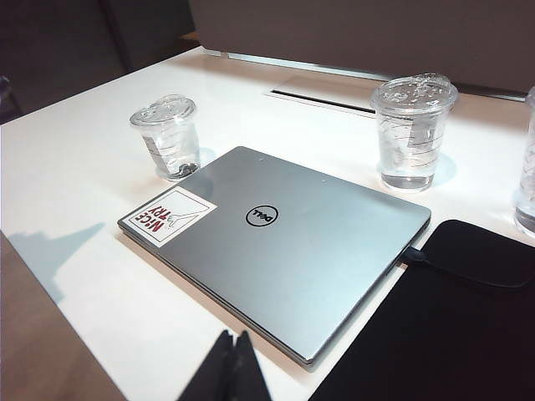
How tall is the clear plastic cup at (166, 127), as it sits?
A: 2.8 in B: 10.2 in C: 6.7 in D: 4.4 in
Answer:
D
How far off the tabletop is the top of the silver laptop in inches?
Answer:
0.8 in
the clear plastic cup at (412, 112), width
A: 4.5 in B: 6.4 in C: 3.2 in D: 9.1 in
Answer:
C
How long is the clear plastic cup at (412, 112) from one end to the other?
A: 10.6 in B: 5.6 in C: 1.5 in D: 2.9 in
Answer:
B
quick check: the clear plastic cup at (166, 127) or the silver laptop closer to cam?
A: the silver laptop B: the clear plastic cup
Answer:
A
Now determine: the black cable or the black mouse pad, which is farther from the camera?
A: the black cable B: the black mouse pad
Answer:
A
